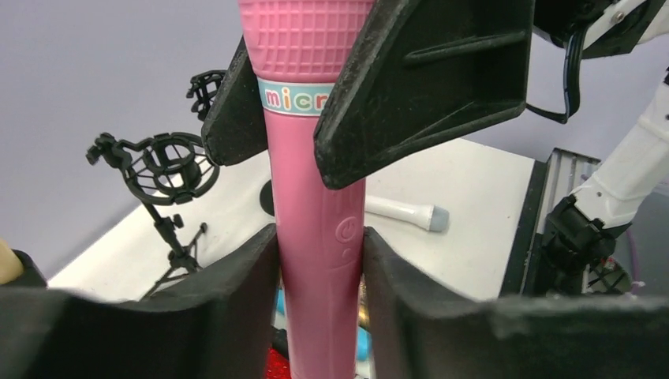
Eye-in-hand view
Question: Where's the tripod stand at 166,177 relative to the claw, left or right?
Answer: Left

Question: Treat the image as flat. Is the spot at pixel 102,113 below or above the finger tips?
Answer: Above

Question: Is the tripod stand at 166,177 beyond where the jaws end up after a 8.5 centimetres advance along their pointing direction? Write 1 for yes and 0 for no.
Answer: 1

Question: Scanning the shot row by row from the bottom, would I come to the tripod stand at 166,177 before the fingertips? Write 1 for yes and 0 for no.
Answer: 0

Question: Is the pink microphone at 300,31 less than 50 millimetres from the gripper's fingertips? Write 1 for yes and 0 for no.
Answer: 0

